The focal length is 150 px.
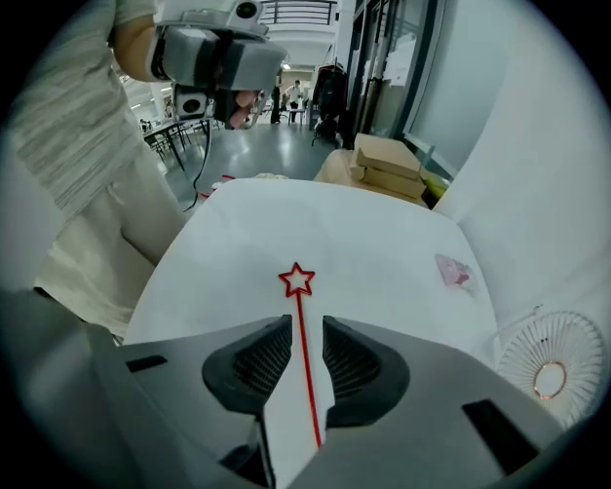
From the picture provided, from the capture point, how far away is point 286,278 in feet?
0.601

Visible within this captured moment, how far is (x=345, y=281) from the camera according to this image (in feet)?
0.612

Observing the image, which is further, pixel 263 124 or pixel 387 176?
pixel 263 124

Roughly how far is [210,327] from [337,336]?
146 mm

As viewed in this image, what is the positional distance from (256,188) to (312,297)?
228mm

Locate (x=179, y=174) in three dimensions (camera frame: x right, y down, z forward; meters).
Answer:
(-1.686, -0.930, 1.505)

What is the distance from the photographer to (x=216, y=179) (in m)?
1.447

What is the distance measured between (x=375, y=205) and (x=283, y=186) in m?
0.193

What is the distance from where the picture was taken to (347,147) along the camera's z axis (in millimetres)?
2102

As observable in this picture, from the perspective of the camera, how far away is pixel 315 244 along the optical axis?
0.215 metres

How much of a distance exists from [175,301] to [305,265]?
181 millimetres

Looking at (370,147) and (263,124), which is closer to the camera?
(370,147)

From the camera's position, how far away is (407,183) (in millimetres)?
364

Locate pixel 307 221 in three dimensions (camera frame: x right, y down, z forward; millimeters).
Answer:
(3, -38, 238)

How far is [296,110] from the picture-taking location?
236.8 cm

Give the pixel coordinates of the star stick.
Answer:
(307,356)

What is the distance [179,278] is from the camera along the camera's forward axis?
6.48 inches

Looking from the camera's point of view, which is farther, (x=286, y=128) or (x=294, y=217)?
(x=286, y=128)
